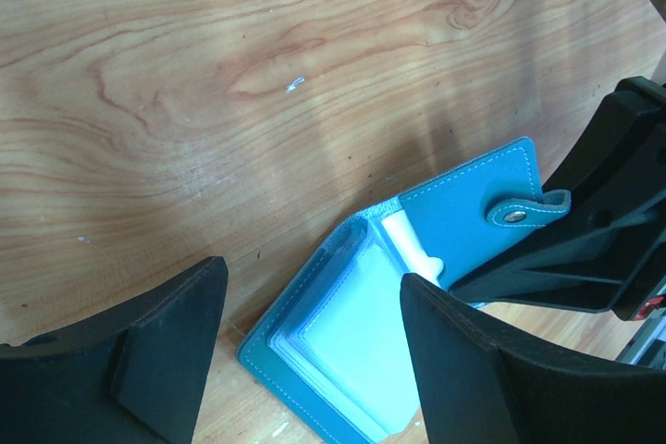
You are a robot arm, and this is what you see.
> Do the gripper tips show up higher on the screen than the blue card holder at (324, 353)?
yes
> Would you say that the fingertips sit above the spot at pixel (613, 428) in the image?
yes
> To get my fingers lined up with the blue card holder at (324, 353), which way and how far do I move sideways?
0.9 cm to the right
